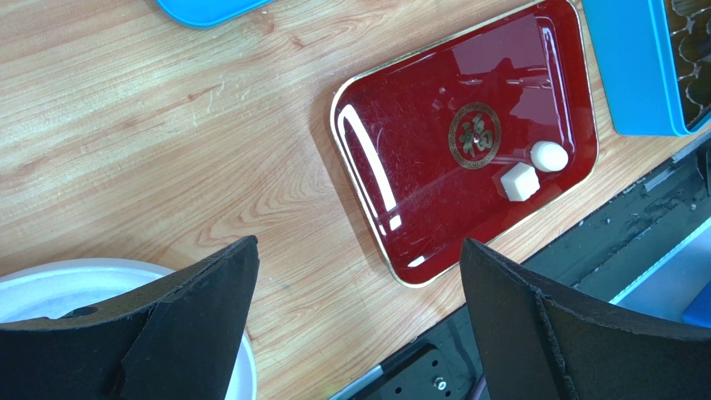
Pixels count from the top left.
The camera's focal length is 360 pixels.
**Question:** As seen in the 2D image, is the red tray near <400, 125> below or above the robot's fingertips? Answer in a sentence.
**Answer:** The red tray near <400, 125> appears above the robot's fingertips in the 2D image.

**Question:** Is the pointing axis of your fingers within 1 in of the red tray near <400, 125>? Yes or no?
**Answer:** No

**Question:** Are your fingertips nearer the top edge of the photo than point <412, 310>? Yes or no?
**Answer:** Yes.

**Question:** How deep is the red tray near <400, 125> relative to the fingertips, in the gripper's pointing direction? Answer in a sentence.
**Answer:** Along the gripper's pointing direction, the red tray near <400, 125> lies ahead of the fingertips by 5.5 in.

